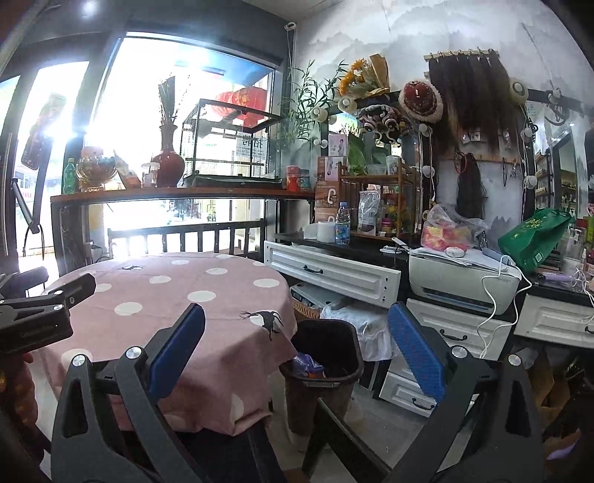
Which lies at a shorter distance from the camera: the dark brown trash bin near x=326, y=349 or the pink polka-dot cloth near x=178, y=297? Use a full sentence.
Out of the dark brown trash bin near x=326, y=349 and the pink polka-dot cloth near x=178, y=297, closest to the camera is the pink polka-dot cloth.

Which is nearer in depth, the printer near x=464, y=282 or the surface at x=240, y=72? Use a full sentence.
Of the printer near x=464, y=282 and the surface at x=240, y=72, nearest the camera position is the printer near x=464, y=282.

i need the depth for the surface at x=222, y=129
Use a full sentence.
The surface at x=222, y=129 lies at roughly 141.6 centimeters from the camera.

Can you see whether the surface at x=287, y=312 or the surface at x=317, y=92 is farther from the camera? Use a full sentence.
Ranking the surface at x=287, y=312 and the surface at x=317, y=92 by depth, the farther comes out as the surface at x=317, y=92.

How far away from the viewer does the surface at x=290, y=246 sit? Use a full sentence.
The camera is separated from the surface at x=290, y=246 by 120.5 centimeters.

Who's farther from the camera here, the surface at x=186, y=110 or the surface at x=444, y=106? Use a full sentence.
Between the surface at x=186, y=110 and the surface at x=444, y=106, the more distant from the lens is the surface at x=186, y=110.

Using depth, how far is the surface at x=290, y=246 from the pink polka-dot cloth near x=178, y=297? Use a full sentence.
Measured in 3D, the distance from the surface at x=290, y=246 to the pink polka-dot cloth near x=178, y=297 is 77.7 centimeters.

